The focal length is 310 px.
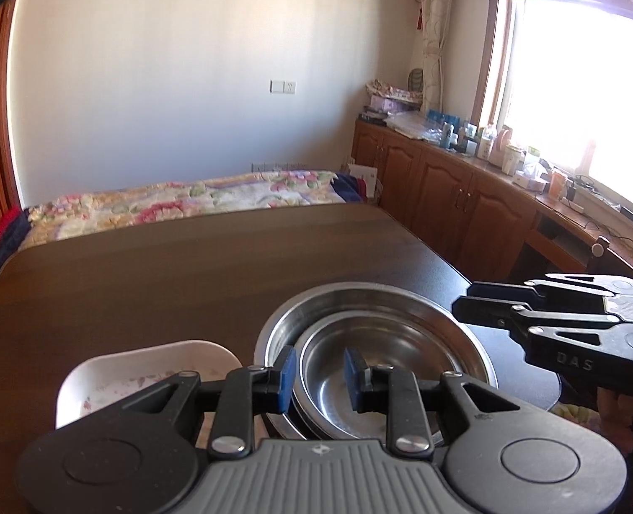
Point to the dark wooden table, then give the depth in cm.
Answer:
(173, 276), 34.8 cm

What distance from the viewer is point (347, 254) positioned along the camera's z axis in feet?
1.411

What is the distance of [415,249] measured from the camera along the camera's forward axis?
0.474 meters

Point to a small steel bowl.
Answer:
(387,360)

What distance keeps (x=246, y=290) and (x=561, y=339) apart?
303 millimetres

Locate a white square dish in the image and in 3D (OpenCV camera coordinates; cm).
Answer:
[152, 368], at (-13.2, 8.6, 21.4)

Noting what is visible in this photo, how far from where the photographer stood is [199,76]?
165.7 centimetres

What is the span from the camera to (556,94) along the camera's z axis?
1.195 metres

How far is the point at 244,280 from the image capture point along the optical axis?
35.7cm

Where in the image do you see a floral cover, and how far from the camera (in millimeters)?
(186, 200), 1178 millimeters

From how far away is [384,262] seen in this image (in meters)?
0.427

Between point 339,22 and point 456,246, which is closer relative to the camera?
point 456,246

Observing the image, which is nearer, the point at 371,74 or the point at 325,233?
the point at 325,233

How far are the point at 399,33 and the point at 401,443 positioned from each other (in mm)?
2657

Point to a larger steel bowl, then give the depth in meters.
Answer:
[362,295], 0.233 meters

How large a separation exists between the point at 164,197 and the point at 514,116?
6.499 feet

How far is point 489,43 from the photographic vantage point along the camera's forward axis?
1.383 meters

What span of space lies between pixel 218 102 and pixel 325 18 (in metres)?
0.951

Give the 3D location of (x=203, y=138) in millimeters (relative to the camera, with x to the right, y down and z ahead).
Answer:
(-753, -801, 1895)

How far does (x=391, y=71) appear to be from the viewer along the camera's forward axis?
208.2cm

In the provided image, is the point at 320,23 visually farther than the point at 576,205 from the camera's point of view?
Yes

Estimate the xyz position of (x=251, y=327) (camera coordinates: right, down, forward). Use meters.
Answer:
(-0.064, 0.068, 0.296)
